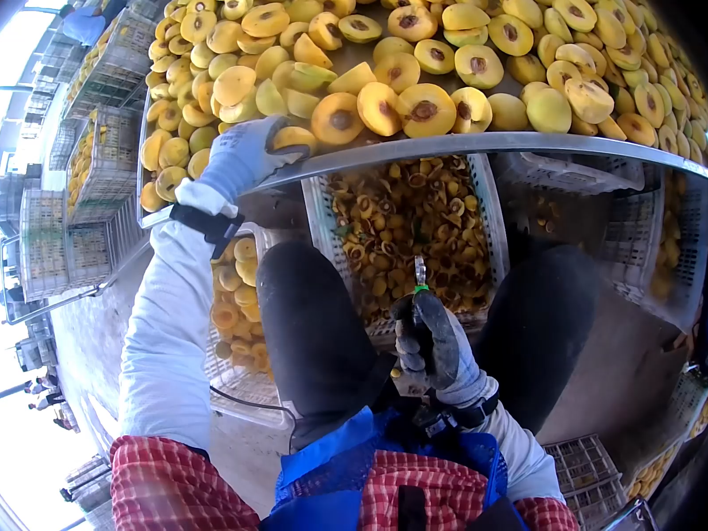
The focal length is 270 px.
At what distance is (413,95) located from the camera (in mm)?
284

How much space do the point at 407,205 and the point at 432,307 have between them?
363 mm

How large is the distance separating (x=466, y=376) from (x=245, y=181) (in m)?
0.325

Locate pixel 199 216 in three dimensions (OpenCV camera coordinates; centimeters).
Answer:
(-16.0, -5.3, 24.8)

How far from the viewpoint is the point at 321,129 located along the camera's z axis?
0.313 meters

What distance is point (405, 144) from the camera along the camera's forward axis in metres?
0.287

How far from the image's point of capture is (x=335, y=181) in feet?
1.914

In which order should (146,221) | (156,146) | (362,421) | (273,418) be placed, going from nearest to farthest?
(362,421) < (156,146) < (146,221) < (273,418)

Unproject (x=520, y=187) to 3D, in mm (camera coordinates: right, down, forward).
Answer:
(455, -214, 618)

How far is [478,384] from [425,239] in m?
0.361

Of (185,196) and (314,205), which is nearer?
(185,196)

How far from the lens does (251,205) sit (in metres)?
0.860

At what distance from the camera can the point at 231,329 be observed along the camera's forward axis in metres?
0.749

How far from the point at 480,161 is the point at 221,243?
0.438 m

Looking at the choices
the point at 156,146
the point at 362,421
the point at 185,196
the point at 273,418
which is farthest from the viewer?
the point at 273,418

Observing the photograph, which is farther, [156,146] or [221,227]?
[156,146]

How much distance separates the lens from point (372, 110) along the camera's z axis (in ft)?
0.959

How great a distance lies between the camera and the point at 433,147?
278 millimetres

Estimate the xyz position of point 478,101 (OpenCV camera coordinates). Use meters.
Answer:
(0.149, -0.191, 0.251)

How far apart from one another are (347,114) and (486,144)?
0.179m

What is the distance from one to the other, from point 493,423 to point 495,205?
343 mm

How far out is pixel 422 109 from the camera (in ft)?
0.944
